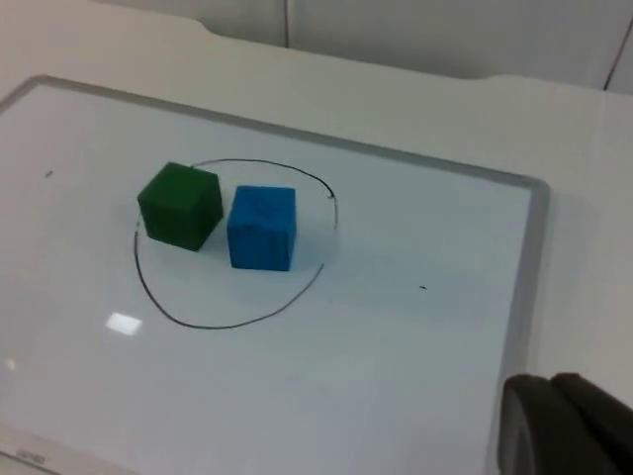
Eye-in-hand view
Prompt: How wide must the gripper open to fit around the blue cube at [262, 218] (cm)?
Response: 5.2cm

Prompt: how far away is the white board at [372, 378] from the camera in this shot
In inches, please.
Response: 16.9in

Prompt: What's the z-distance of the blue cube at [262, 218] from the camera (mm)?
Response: 465mm

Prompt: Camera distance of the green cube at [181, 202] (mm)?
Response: 483mm

